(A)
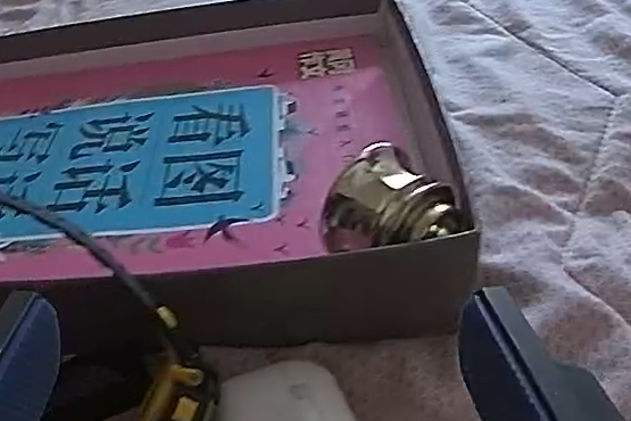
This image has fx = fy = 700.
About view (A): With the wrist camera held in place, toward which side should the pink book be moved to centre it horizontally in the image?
Right
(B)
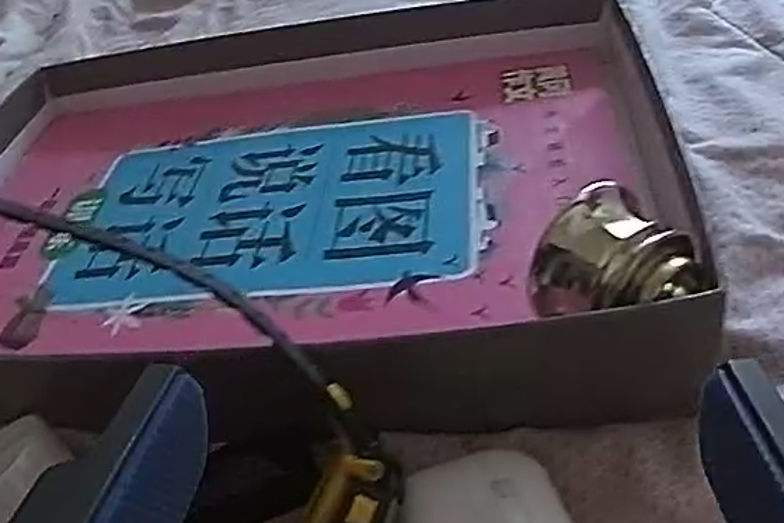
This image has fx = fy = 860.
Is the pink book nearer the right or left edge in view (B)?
Left
